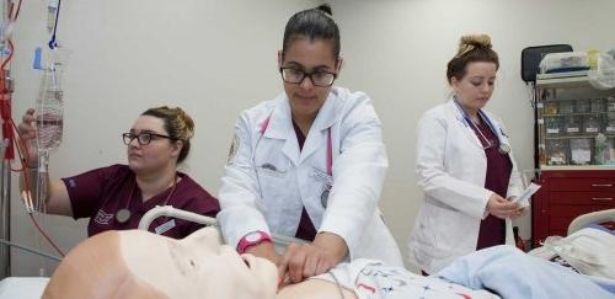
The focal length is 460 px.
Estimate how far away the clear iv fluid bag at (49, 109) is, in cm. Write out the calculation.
Opposite edges: (50, 68), (49, 152)
Actual span ≈ 27.7 cm
Apparent span = √((50 - 49)² + (152 - 68)²) = 84 px
Distance from the camera = focal length · actual span / apparent span = 460 · 27.7 / 84 = 151.7 cm
